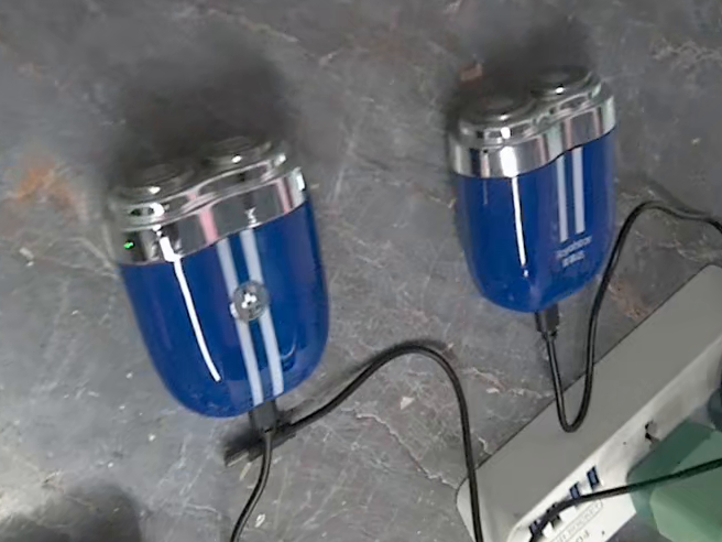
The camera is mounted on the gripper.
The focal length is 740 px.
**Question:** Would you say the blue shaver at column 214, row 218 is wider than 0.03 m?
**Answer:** Yes

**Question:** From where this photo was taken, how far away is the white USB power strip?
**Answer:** Estimated at 0.301 m.

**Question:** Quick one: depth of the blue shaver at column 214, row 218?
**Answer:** About 0.185 m.

